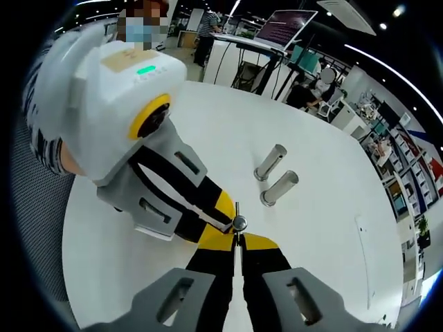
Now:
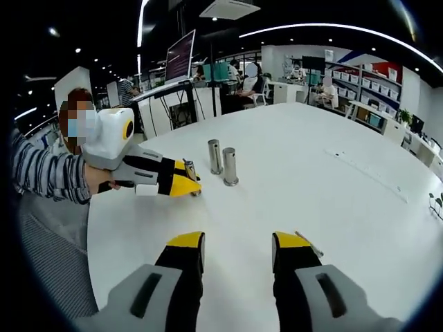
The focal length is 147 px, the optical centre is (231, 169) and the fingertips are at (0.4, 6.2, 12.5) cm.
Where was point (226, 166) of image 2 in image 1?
[278, 187]
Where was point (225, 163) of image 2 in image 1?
[280, 185]
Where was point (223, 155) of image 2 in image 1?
[285, 178]
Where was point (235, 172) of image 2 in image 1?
[279, 196]
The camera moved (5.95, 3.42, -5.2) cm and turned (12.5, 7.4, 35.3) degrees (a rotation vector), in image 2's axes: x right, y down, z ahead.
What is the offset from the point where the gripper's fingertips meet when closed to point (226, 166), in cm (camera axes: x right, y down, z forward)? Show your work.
Match in image 1: (278, 187)
Lens distortion: small
Corrected for the turn = (278, 187) rotated by (-12.5, -7.4, -35.3) degrees = (271, 192)
Disparity in x = 271 − 226 = 45 px
Pixels from centre = 271 − 231 = 40 px
Depth = (focal length × move right − pixels from centre × move ahead) / disparity = (147 × 5.95 − 40 × (-5.2)) / 45 = (874.65 − (-208)) / 45 = 1082.65 / 45 = 24.1 cm
Right of the camera = (x − centre x) × depth / focal length = (226 − 231) × 24.1 / 147 = -0.8 cm
Down from the camera = (y − centre y) × depth / focal length = (166 − 169) × 24.1 / 147 = -0.5 cm
Offset = (right, down, depth) − fingertips = (-0.8, -0.5, 24.1) − (0.4, 6.2, 12.5) = (-1.2, -6.7, 11.6) cm
Would closing now pinch that exact spot? no
